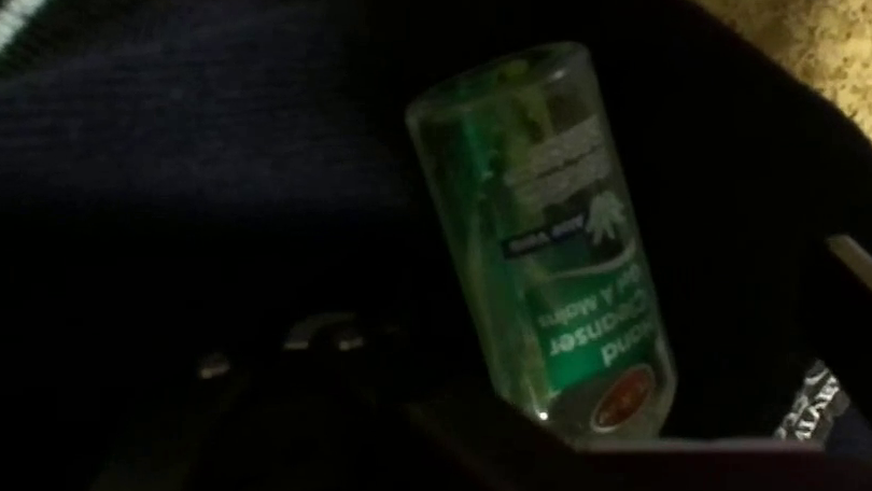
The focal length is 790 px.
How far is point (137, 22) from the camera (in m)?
0.137
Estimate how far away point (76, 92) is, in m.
0.129
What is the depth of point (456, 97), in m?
0.142
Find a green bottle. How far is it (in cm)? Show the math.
Location: (507, 122)
Edges: (460, 279), (636, 230)
Size in pixels = sqrt((636 - 460)^2 + (279 - 230)^2) = 183 px
Real size ≈ 3.6 cm
Depth = focal length * real size / size in pixels = 790 * 3.6 / 183 = 15.5 cm
